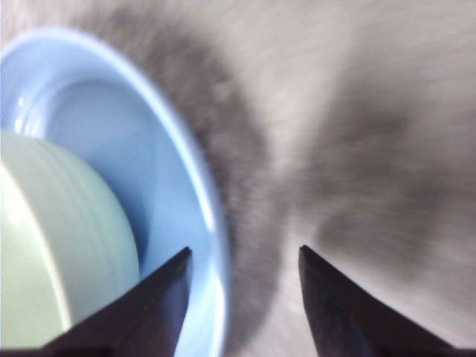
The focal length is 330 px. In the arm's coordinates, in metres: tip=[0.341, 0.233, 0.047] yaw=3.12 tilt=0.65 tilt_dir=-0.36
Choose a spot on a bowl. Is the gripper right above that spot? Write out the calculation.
Bowl: pixel (52, 246)
Going straight down, the gripper lands at: (271, 244)
Offset right in the image ≈ -0.050 m
Offset up in the image ≈ 0.006 m
Image right, in the arm's axes = (cos(yaw), sin(yaw)) = (cos(3.12), sin(3.12)) = (-1.000, 0.022)
Image up, in the arm's axes = (-sin(yaw), cos(yaw)) = (-0.022, -1.000)
Move = offset right × image right + offset up × image up = -0.050 × (-1.000, 0.022) + 0.006 × (-0.022, -1.000) = (0.050, -0.007) m
Target = tip + move = (0.341, 0.233) + (0.050, -0.007) = (0.391, 0.226) m
Length of the move = √(0.050² + (-0.007)²) = 0.050 m
Lined up (within 0.02 m)? 0.050 ≥ 0.02, so no
